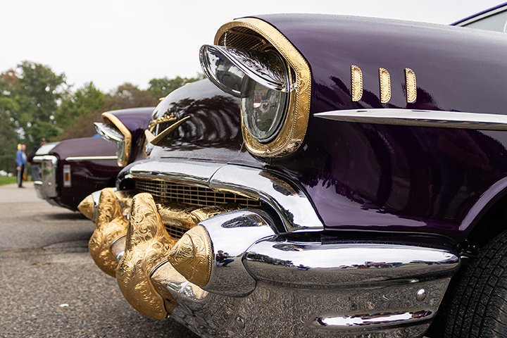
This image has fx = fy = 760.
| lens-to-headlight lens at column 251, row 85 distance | 153 cm. |
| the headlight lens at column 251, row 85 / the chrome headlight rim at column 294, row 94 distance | 16 cm. |
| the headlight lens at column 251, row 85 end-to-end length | 19 cm. |
